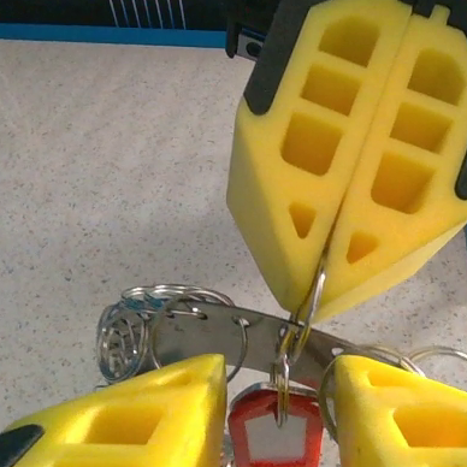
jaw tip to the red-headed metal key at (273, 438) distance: 0.9 inches
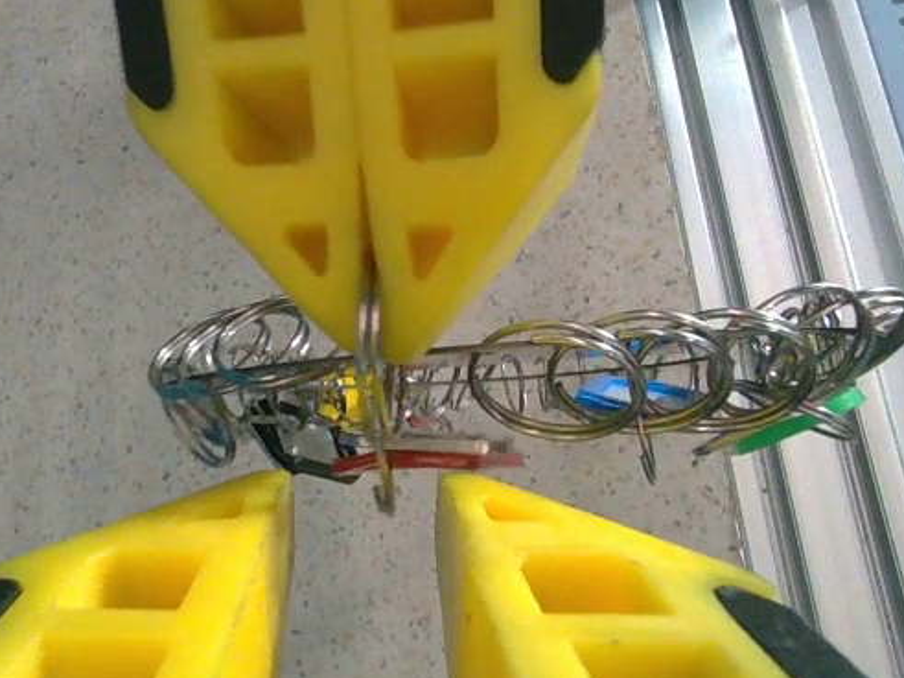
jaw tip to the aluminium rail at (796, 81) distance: 12.4 inches
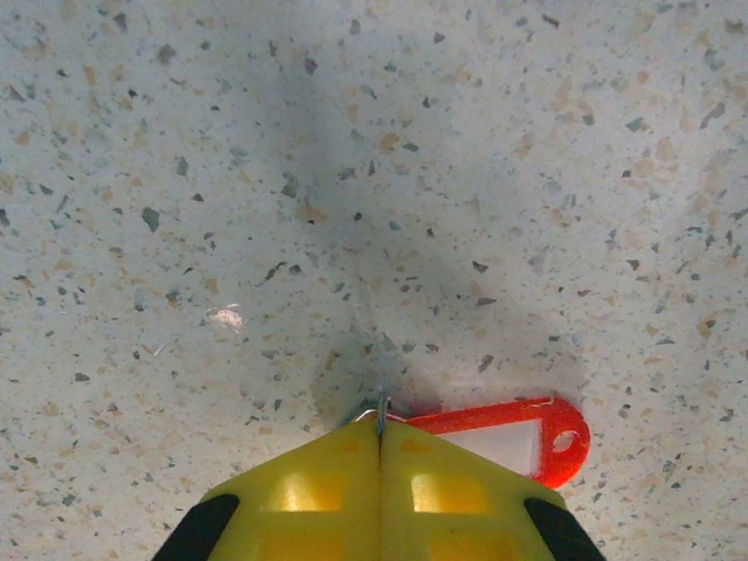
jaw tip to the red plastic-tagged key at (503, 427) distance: 1.1 inches
